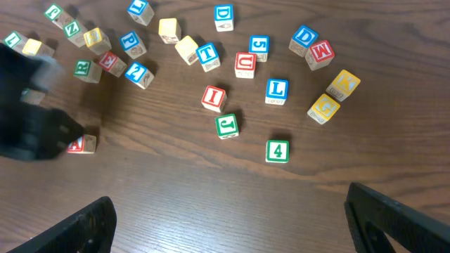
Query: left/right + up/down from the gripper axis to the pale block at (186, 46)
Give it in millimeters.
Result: Left: 61mm / up: 34mm.
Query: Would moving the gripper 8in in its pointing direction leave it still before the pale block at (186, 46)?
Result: Yes.
